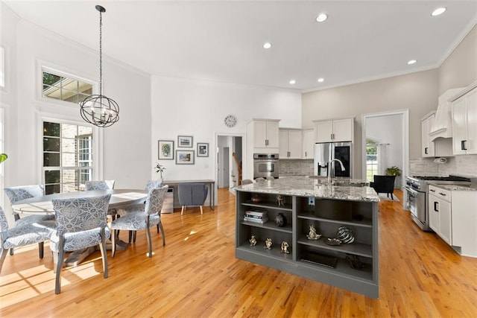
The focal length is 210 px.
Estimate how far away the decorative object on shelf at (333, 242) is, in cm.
217.6
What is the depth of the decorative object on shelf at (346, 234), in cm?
219.3
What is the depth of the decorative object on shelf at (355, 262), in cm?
212.9
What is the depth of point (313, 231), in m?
2.324
